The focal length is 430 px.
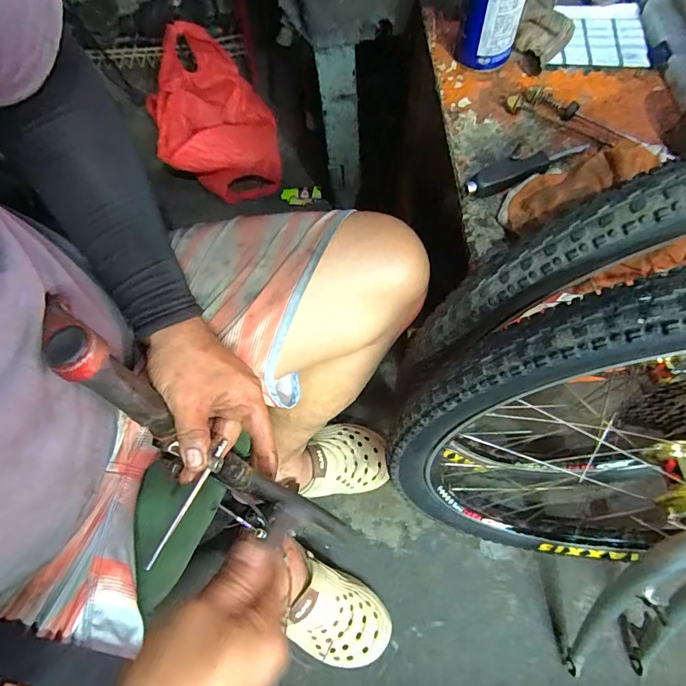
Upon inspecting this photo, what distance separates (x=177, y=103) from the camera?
40.84 inches

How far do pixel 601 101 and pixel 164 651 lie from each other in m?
0.653

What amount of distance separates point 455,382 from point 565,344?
96mm

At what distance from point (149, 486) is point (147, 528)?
4.6 centimetres

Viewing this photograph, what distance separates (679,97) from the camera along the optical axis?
0.492 m

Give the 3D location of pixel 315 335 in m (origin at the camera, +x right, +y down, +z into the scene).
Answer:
(-0.029, -0.008, 0.456)

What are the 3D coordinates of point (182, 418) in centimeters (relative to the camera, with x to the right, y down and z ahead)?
(-13.3, 6.3, 35.9)

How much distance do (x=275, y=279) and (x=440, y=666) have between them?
69.2cm

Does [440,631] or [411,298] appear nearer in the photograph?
[411,298]

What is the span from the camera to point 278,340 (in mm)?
442

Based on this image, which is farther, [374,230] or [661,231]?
[374,230]

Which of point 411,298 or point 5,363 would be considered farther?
point 411,298

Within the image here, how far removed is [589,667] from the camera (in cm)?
69.6

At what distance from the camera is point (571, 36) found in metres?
0.523

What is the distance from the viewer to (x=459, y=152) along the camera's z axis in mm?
480

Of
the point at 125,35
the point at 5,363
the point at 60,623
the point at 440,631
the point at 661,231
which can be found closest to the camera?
the point at 5,363

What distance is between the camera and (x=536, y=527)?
0.702 meters

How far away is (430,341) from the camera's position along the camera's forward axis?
43.7cm

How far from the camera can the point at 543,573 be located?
0.752 metres

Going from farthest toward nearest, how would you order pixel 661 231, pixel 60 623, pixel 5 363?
pixel 60 623
pixel 661 231
pixel 5 363

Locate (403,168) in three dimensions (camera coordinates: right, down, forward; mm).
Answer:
(114, -332, 821)

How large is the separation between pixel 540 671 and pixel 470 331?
0.642 m

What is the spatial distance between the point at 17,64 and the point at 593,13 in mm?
644
